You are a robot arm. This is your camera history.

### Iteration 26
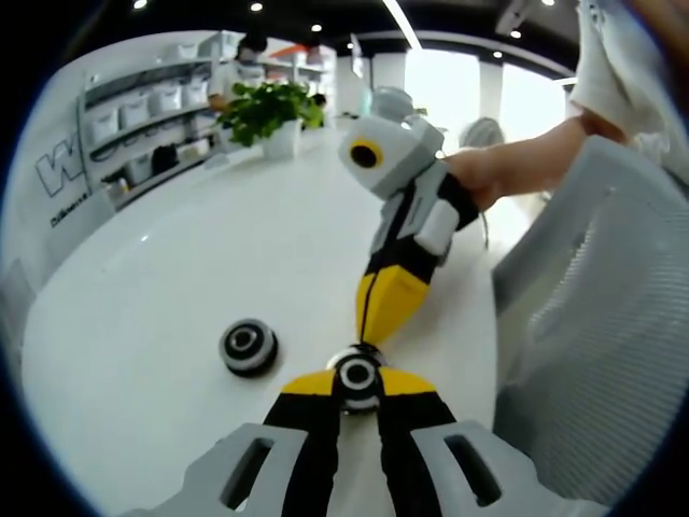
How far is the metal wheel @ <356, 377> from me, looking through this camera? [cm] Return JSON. {"answer_cm": 11.9}

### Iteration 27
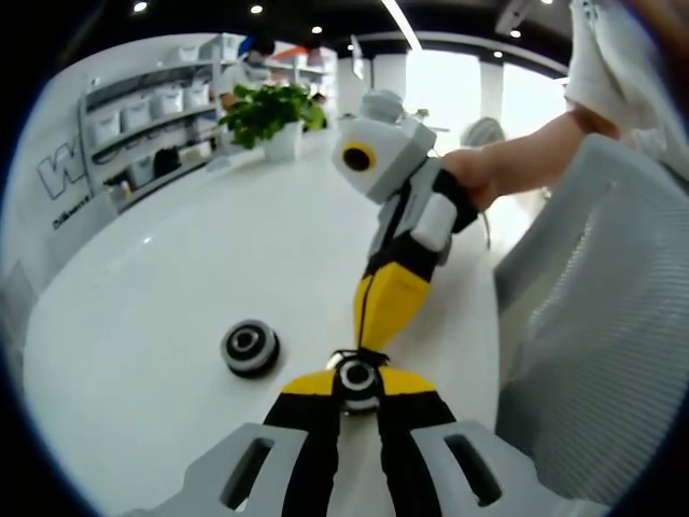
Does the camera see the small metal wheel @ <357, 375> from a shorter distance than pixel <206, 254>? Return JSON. {"answer": true}
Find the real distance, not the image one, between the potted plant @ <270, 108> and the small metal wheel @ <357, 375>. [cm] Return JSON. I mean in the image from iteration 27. {"answer_cm": 73.7}

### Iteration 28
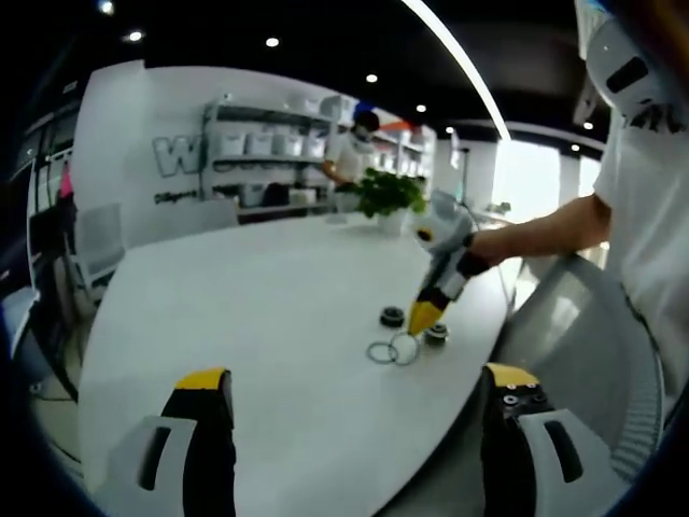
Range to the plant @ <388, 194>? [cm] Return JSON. {"answer_cm": 95.2}
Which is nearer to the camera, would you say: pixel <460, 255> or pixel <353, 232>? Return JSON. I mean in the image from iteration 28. {"answer": "pixel <460, 255>"}
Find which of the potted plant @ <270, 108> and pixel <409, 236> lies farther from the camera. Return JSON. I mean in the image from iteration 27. {"answer": "potted plant @ <270, 108>"}

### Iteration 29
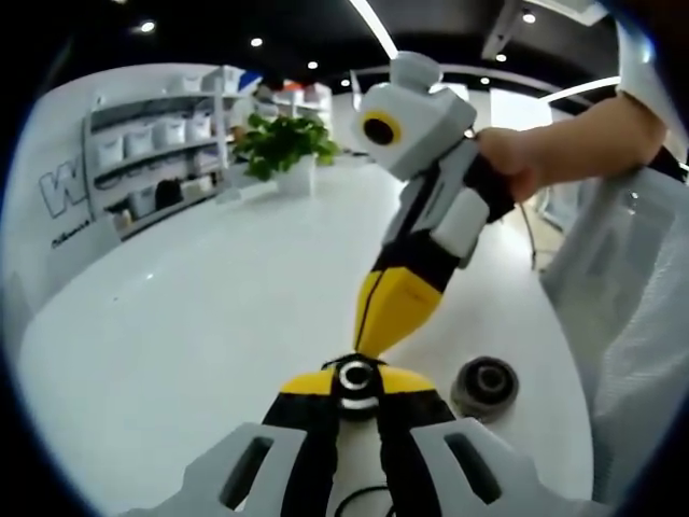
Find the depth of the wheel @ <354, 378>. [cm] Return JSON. {"answer_cm": 12.2}
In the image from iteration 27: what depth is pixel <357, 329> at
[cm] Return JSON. {"answer_cm": 13.2}
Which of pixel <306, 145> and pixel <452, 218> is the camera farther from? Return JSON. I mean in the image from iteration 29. {"answer": "pixel <306, 145>"}
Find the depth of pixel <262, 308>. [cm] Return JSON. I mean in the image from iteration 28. {"answer_cm": 39.7}
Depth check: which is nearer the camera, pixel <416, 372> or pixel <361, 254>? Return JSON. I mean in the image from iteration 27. {"answer": "pixel <416, 372>"}
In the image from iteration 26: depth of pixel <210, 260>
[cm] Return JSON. {"answer_cm": 24.9}
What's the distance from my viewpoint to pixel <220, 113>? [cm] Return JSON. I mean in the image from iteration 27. {"answer_cm": 166.7}
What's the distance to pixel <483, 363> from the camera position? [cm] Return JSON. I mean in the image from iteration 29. {"answer_cm": 11.2}
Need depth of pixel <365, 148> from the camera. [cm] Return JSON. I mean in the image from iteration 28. {"answer_cm": 176.4}
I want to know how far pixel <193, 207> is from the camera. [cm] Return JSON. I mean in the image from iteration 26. {"answer_cm": 41.1}
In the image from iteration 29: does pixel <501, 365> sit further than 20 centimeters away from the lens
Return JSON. {"answer": false}
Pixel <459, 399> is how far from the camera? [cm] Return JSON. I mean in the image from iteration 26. {"answer_cm": 11.8}
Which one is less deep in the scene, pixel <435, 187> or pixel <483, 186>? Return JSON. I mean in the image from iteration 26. {"answer": "pixel <435, 187>"}
